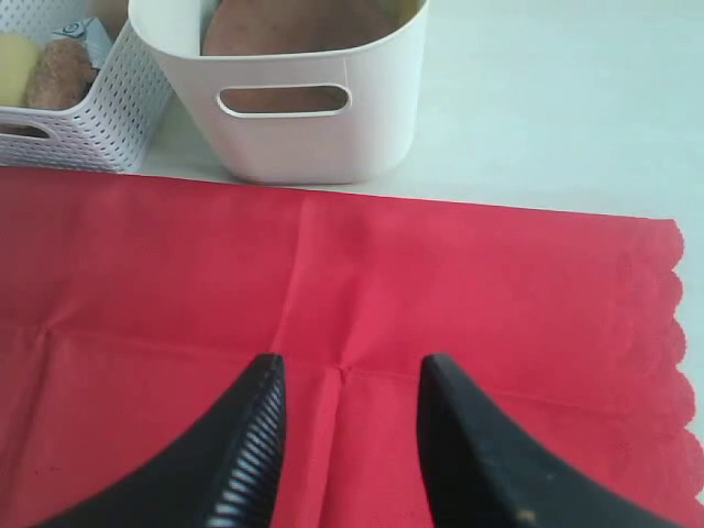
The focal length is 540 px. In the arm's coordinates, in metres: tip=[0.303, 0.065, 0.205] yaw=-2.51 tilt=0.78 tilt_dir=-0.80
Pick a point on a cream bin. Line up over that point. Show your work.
Cream bin: pixel (314, 142)
Going straight down, the gripper lands at: (393, 452)
Gap right in the image ≈ -0.047 m
Gap up in the image ≈ 0.191 m
Image right, in the arm's axes = (cos(yaw), sin(yaw)) = (cos(-2.51), sin(-2.51)) = (-0.807, -0.590)
Image up, in the arm's axes = (-sin(yaw), cos(yaw)) = (0.590, -0.807)
Move = gap right · image right + gap up · image up = -0.047 · (-0.807, -0.590) + 0.191 · (0.590, -0.807) = (0.151, -0.126) m
New position = tip + move = (0.303, 0.065) + (0.151, -0.126) = (0.454, -0.061) m
Distance to move = √(0.151² + (-0.126)²) = 0.197 m
Lined up to begin with (within 0.02 m)? 0.197 ≥ 0.02, so no
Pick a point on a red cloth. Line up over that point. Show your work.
Red cloth: pixel (352, 274)
Going straight down, the gripper lands at: (393, 452)
Gap right in the image ≈ -0.026 m
Gap up in the image ≈ 0.114 m
Image right, in the arm's axes = (cos(yaw), sin(yaw)) = (cos(-2.51), sin(-2.51)) = (-0.807, -0.590)
Image up, in the arm's axes = (-sin(yaw), cos(yaw)) = (0.590, -0.807)
Move = gap right · image right + gap up · image up = -0.026 · (-0.807, -0.590) + 0.114 · (0.590, -0.807) = (0.088, -0.077) m
New position = tip + move = (0.303, 0.065) + (0.088, -0.077) = (0.391, -0.012) m
Distance to move = √(0.088² + (-0.077)²) = 0.117 m
Lined up to begin with (within 0.02 m)? 0.117 ≥ 0.02, so no
